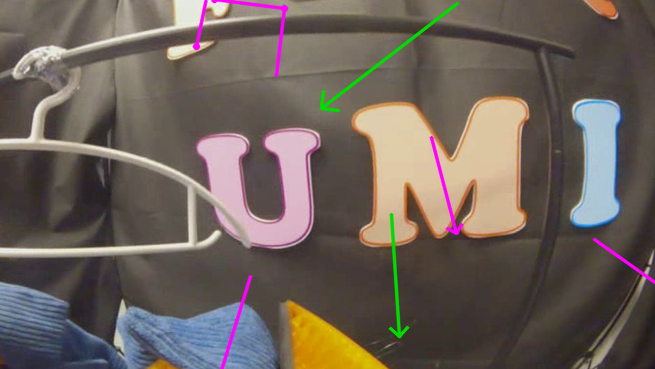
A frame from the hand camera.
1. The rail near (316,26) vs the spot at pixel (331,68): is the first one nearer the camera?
yes
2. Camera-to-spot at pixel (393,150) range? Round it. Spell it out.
fifty-eight centimetres
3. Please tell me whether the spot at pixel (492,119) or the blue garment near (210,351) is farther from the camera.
the spot at pixel (492,119)
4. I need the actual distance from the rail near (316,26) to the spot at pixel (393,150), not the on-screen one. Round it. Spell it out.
forty centimetres
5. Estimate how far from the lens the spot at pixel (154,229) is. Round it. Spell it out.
seventy-four centimetres
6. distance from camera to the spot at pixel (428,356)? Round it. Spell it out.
sixty-two centimetres
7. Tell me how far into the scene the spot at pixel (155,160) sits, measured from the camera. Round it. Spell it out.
seventy-three centimetres
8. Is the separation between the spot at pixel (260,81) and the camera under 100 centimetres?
yes
